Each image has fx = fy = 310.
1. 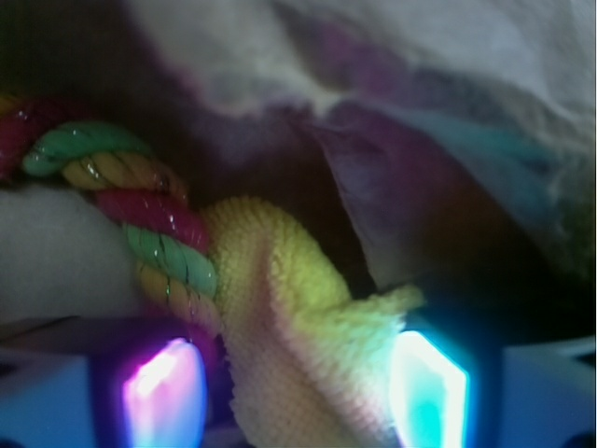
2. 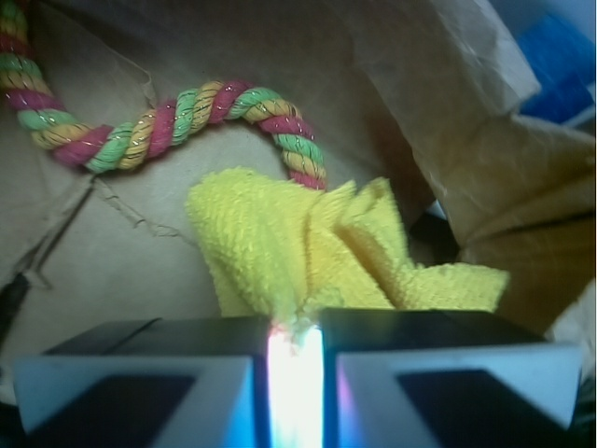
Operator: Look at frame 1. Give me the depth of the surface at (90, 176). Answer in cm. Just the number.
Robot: 6.2
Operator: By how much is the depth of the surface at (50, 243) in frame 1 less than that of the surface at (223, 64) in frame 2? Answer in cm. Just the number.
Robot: 7.1
